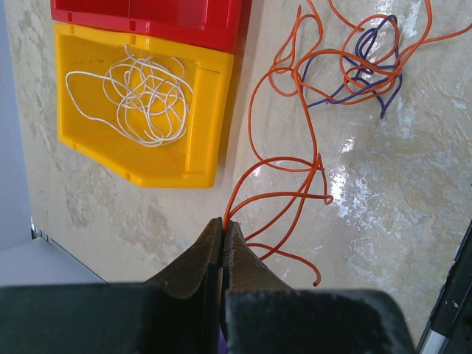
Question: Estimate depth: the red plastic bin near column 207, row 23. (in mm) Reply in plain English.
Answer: The distance between the lens and the red plastic bin near column 207, row 23 is 215mm.

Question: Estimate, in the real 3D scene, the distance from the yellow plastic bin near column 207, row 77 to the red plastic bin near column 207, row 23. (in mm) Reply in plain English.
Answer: The vector from the yellow plastic bin near column 207, row 77 to the red plastic bin near column 207, row 23 has a length of 39mm.

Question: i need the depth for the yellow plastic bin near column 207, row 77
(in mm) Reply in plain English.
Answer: The depth of the yellow plastic bin near column 207, row 77 is 230mm.

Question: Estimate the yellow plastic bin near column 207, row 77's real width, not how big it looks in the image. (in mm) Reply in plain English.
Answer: The real-world width of the yellow plastic bin near column 207, row 77 is close to 119mm.

